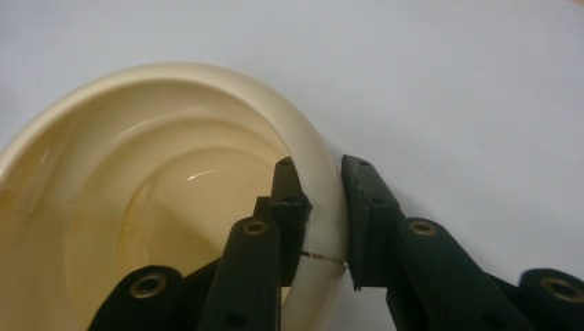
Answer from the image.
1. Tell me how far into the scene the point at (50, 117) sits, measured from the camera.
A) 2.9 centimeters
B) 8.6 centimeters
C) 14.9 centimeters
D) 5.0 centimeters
B
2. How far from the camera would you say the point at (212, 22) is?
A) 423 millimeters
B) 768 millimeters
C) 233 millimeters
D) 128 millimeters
C
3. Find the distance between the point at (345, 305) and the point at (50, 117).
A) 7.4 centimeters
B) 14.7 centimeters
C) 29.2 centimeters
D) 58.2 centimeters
B
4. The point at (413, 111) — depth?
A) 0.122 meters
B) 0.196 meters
B
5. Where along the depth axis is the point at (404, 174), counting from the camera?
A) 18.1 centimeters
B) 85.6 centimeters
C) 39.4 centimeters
A
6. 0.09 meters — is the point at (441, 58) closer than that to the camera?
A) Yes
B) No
B
